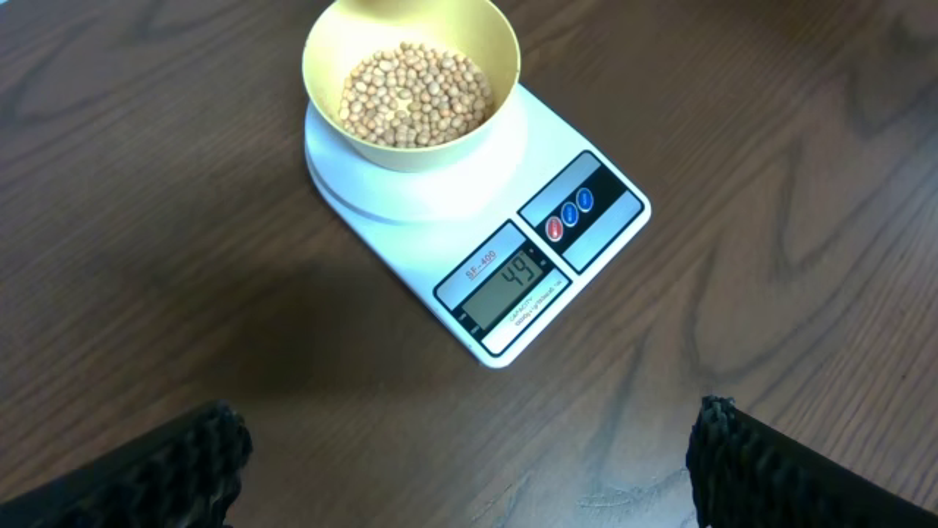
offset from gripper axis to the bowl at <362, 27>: left: 6.7 centimeters, then up: 7.5 centimeters
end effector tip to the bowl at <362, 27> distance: 27.2 centimeters
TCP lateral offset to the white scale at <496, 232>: right: 1.5 centimeters
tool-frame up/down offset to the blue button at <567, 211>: down: 3.0 centimeters
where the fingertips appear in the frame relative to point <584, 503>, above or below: above
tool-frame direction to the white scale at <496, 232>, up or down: down
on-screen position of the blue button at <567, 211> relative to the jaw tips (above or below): above
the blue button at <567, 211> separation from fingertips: 22.5 centimeters
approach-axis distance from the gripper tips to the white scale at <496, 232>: 20.1 centimeters
